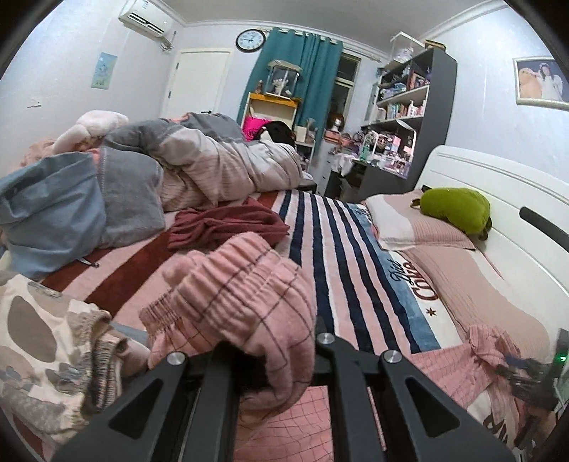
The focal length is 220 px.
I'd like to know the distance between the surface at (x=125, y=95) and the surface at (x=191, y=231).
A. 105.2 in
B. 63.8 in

A

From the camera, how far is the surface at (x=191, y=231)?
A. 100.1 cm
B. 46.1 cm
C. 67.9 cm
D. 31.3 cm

B

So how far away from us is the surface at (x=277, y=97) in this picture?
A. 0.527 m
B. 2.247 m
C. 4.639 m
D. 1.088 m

B

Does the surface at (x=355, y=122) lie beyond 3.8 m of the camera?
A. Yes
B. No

B

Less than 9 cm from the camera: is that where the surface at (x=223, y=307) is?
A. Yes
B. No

A

